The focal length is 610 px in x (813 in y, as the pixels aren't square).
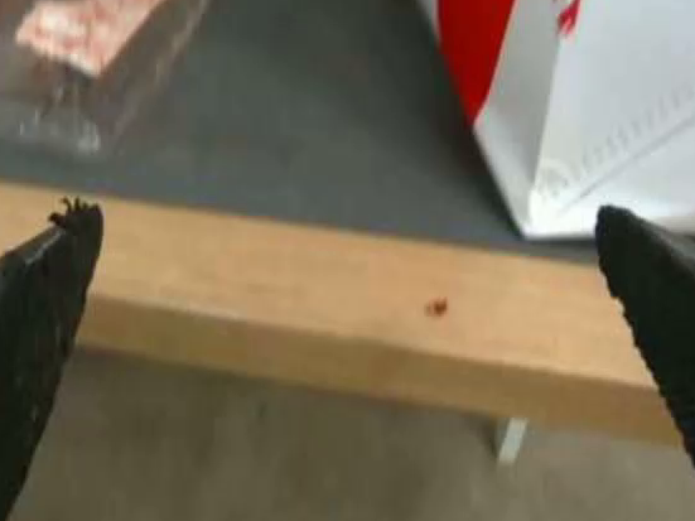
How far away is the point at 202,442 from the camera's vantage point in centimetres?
110.6

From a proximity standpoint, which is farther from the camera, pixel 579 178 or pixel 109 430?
pixel 109 430

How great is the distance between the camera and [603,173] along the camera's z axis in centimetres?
27.2

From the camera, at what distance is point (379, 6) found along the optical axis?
0.421 meters

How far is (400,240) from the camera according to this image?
27.6cm

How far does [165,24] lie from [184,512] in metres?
0.792

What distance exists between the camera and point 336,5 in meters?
0.415

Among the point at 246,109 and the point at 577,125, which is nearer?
the point at 577,125

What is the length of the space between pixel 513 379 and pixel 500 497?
934mm

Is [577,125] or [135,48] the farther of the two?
[135,48]

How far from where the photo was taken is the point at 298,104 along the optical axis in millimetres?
333

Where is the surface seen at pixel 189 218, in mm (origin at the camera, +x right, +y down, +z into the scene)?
(-70, -14, 269)

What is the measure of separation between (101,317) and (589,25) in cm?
21.0

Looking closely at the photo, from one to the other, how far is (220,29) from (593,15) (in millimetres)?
227

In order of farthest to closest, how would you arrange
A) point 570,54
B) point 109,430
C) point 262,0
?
point 109,430 → point 262,0 → point 570,54

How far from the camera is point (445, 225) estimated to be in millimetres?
284

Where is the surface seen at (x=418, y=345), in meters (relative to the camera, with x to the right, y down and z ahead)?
(0.027, 0.024, 0.244)

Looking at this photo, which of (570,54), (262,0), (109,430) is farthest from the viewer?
(109,430)

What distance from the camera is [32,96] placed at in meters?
0.293

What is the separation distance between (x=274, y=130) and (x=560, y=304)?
0.151 meters

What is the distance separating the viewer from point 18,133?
287 millimetres

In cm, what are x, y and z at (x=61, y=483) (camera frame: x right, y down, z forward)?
(-48.4, 28.2, 102.3)
